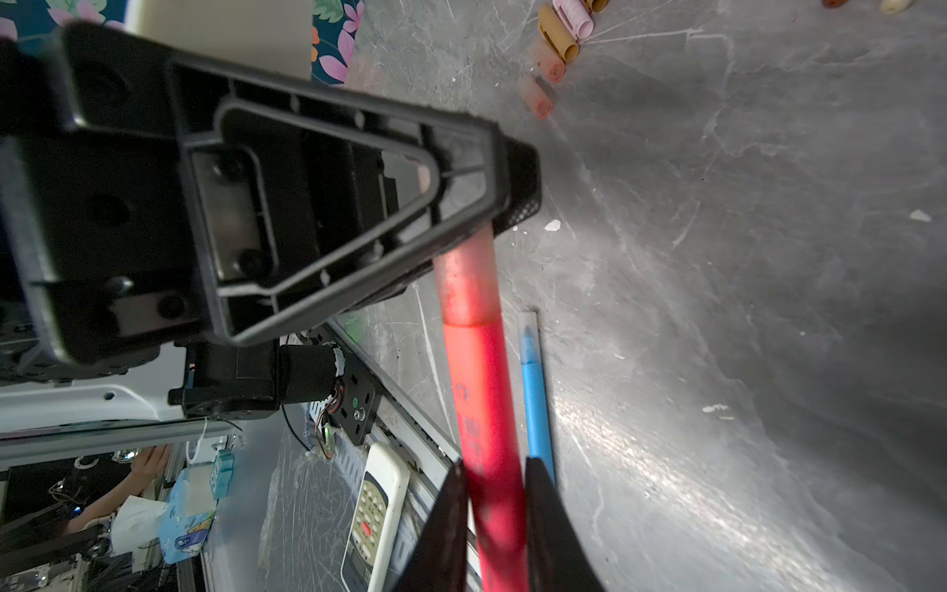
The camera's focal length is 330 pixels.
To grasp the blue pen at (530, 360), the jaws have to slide right.
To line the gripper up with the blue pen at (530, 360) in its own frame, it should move 2.8 cm right and 6.5 cm down.
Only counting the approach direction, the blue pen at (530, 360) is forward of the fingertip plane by 12.8 cm.
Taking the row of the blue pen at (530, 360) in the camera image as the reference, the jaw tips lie below it.
